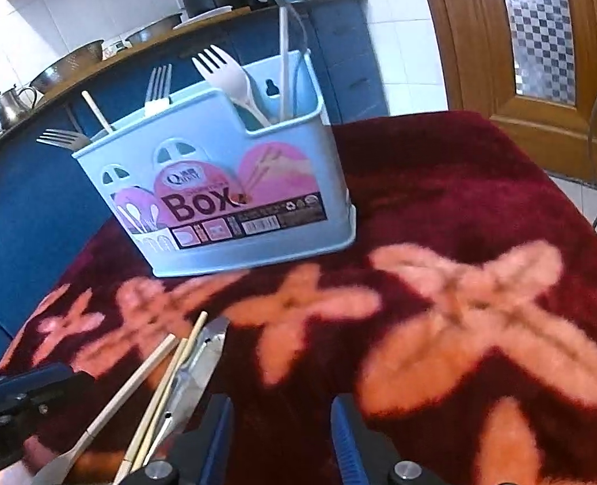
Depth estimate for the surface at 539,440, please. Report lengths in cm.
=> 10.8 cm.
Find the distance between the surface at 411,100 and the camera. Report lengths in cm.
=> 148.1 cm.
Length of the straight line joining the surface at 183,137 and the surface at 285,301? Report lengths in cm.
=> 12.7 cm.
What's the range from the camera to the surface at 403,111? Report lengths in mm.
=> 1542 mm.
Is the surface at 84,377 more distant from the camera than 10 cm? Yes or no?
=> Yes.
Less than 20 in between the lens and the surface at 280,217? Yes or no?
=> Yes.
